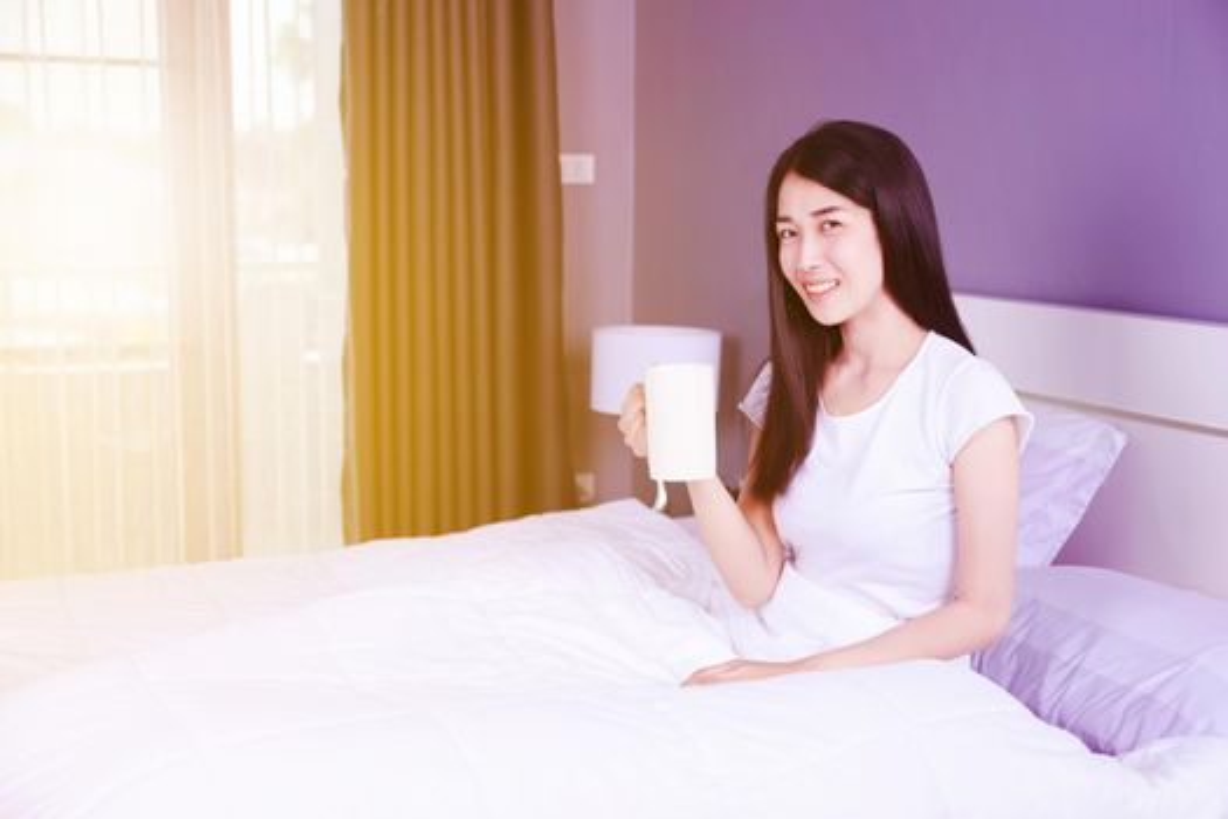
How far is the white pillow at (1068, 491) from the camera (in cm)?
233.6
